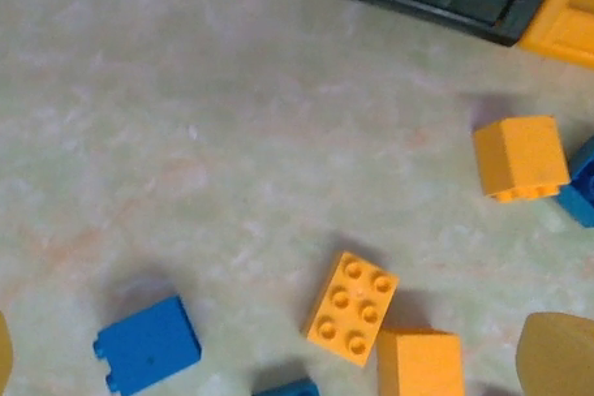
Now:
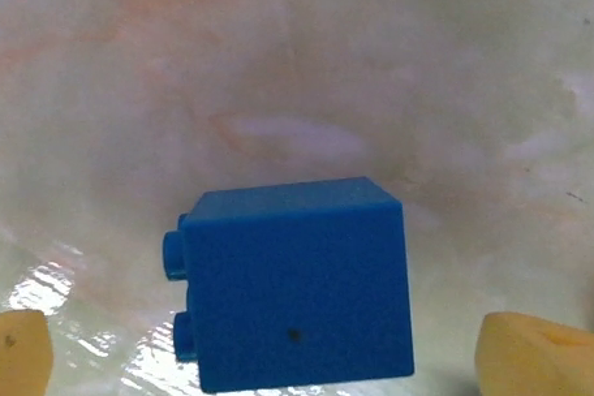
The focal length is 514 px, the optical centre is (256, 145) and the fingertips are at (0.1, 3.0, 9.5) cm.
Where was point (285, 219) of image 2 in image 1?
[135, 316]
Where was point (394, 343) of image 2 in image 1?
[189, 350]
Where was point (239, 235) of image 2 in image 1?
[118, 328]
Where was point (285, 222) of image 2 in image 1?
[136, 317]
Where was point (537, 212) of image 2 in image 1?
[252, 285]
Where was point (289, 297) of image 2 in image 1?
[145, 346]
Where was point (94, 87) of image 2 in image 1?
[49, 296]
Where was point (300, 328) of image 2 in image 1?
[152, 357]
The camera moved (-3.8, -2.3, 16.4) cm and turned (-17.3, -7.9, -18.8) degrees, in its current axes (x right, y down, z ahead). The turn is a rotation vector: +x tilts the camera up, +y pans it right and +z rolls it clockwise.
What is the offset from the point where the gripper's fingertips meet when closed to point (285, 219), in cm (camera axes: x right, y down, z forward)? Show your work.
In image 1: (135, 316)
Lens distortion: small
With the camera's turn undone = (135, 316) rotated by (17.3, 7.9, 18.8) degrees = (190, 122)
Disparity in y = 122 - 219 = -97 px
Pixels from centre = 122 - 145 = -23 px
Depth = (focal length × move down - pixels from centre × move ahead) / disparity = (514 × (-2.3) - (-23) × 16.4) / (-97) = (-1182.2 - (-377.2)) / (-97) = -805 / (-97) = 8.3 cm
Right of the camera = (x - centre x) × depth / focal length = (285 - 256) × 8.3 / 514 = 0.5 cm
Down from the camera = (y - centre y) × depth / focal length = (219 - 145) × 8.3 / 514 = 1.2 cm
Offset = (right, down, depth) - fingertips = (0.5, 1.2, 8.3) - (0.1, 3.0, 9.5) = (0.4, -1.8, -1.2) cm
Would closing now pinch that exact spot? no
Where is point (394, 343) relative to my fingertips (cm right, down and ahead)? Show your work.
In image 1: (189, 350)
Lens distortion: small
With the camera's turn undone = (189, 350) rotated by (17.3, 7.9, 18.8) degrees = (228, 167)
Disparity in y = 167 - 343 = -176 px
Pixels from centre = 167 - 145 = 22 px
Depth = (focal length × move down - pixels from centre × move ahead) / disparity = (514 × (-2.3) - 22 × 16.4) / (-176) = (-1182.2 - 360.8) / (-176) = -1543 / (-176) = 8.8 cm
Right of the camera = (x - centre x) × depth / focal length = (394 - 256) × 8.8 / 514 = 2.4 cm
Down from the camera = (y - centre y) × depth / focal length = (343 - 145) × 8.8 / 514 = 3.4 cm
Offset = (right, down, depth) - fingertips = (2.4, 3.4, 8.8) - (0.1, 3.0, 9.5) = (2.3, 0.4, -0.7) cm
Would closing now pinch that exact spot? maybe
